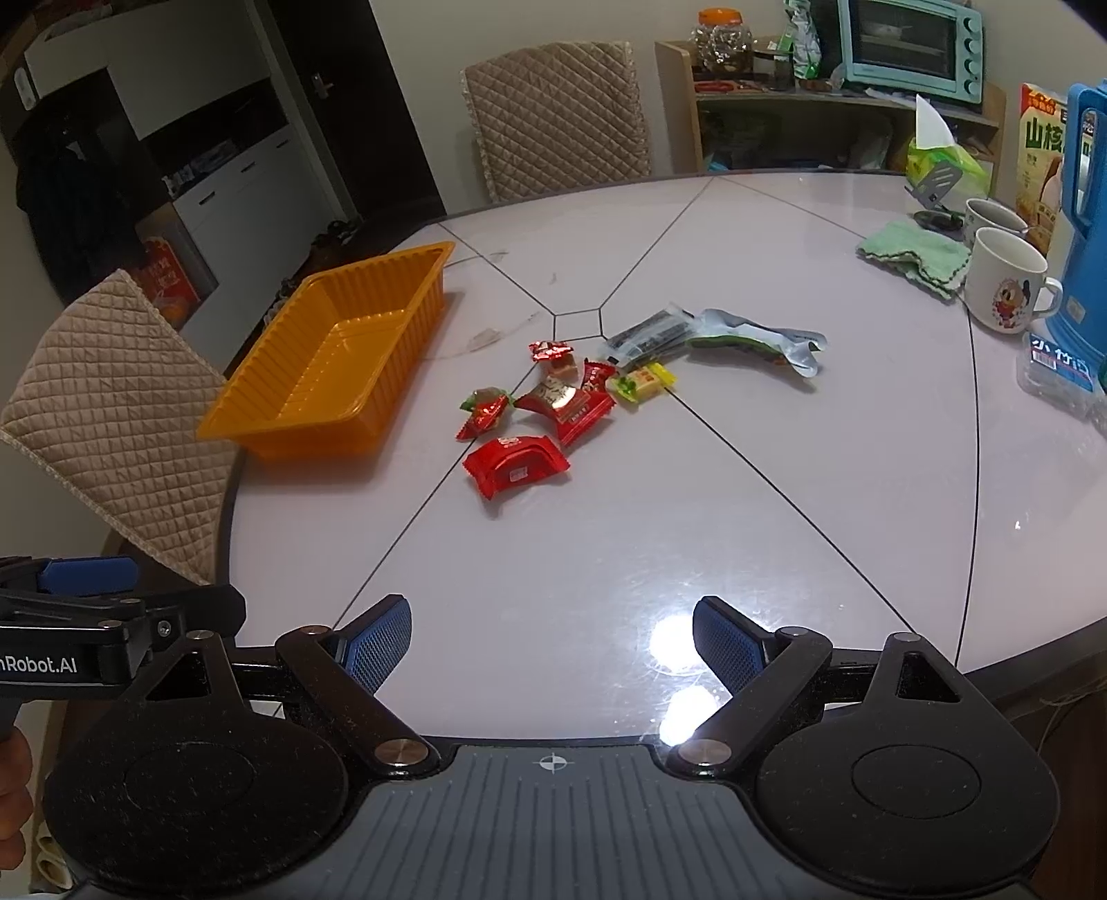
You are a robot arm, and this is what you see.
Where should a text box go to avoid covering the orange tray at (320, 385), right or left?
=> right
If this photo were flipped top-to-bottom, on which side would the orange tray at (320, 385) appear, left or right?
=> left
